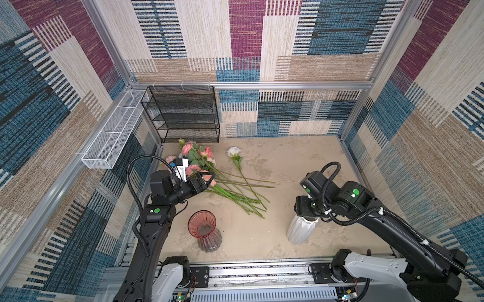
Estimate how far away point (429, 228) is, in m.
0.69
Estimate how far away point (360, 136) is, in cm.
110.4
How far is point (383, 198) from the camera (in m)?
0.93
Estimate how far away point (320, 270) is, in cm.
74.6
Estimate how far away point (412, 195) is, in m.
0.76
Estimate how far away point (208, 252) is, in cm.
79.0
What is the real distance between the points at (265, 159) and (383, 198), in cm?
61.7
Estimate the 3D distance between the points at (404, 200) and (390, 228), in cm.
51.4
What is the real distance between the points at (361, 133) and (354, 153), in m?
0.13
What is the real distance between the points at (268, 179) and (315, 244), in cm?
37.7
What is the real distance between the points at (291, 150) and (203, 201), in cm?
60.7
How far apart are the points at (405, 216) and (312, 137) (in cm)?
64.6
